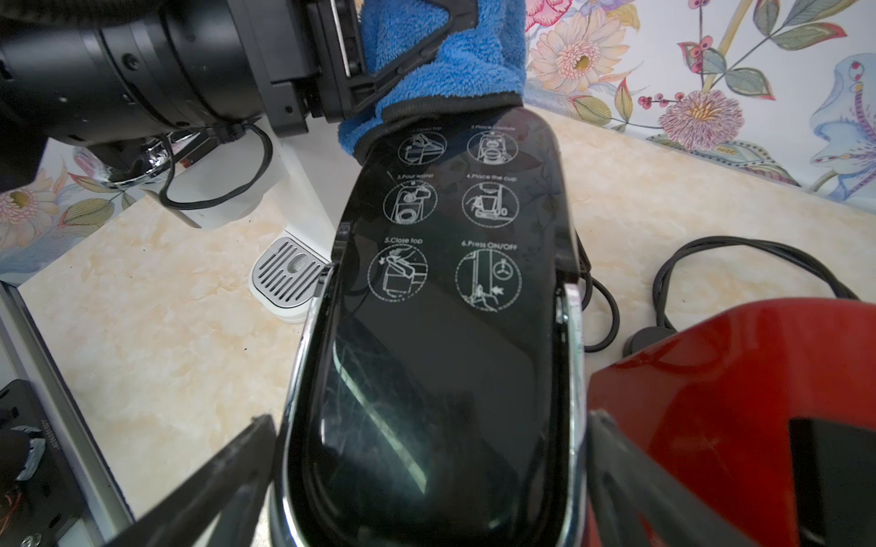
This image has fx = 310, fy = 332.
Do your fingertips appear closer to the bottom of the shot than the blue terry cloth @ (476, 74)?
Yes.
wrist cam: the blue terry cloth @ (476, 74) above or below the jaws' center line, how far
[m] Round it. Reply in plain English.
Estimate: 0.10 meters up.
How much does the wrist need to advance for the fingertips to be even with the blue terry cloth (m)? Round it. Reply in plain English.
Still 0.10 meters.
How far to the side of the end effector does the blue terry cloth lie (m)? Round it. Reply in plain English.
0.02 meters right.
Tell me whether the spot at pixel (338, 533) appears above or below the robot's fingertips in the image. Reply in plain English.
In the image, the spot at pixel (338, 533) is below the robot's fingertips.
